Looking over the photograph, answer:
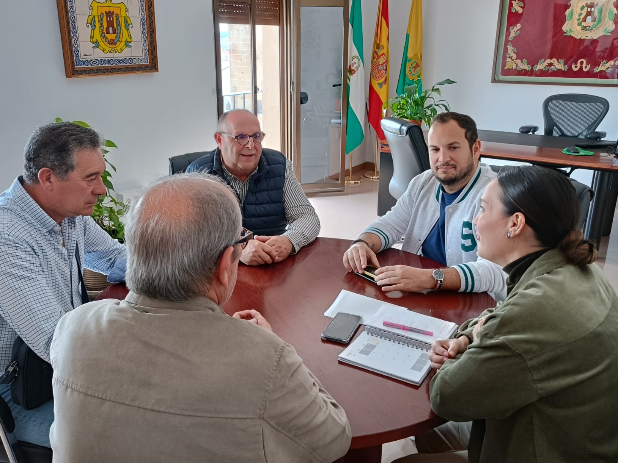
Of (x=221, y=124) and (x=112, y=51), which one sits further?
(x=112, y=51)

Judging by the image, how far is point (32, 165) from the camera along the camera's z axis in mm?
1469

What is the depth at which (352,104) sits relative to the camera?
571 cm

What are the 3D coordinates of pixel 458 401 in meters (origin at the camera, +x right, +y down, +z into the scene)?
(0.30, 0.34, 1.08)

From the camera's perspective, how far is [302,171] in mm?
5608

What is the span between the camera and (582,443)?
107 cm

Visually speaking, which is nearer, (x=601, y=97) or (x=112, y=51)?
(x=112, y=51)

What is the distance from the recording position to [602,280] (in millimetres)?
1179

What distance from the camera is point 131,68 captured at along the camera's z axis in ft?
11.7

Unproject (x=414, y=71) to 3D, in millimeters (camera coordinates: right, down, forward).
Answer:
(1158, -1758, 5877)

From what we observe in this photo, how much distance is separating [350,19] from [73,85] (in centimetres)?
318

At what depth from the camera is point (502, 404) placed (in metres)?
1.05

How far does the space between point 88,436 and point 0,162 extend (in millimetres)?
2620

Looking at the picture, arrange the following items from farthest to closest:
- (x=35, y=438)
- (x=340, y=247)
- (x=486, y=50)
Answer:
(x=486, y=50) > (x=340, y=247) > (x=35, y=438)

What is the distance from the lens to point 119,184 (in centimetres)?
367

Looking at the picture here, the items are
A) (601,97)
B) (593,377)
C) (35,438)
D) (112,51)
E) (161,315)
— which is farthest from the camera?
(601,97)

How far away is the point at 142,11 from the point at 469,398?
341 cm

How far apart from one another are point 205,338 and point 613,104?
5477 mm

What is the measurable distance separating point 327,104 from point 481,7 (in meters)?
1.88

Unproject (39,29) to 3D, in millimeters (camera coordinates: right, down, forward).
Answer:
(-1557, -1169, 3016)

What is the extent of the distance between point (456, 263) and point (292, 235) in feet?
2.06

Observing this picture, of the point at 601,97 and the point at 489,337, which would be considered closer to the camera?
the point at 489,337

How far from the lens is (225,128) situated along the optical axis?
2.22 metres
